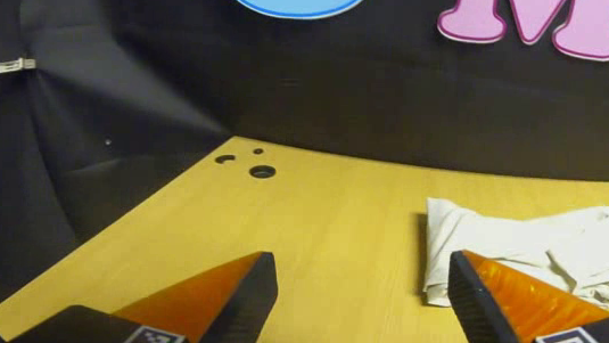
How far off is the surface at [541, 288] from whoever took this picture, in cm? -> about 10.7 centimeters
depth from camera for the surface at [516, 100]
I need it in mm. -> about 565 millimeters
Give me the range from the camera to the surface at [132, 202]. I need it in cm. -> about 89.5 centimeters
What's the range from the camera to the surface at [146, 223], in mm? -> about 565 millimeters
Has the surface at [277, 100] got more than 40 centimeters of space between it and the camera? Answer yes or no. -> yes
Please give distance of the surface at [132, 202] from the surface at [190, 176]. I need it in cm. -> about 29.7 centimeters
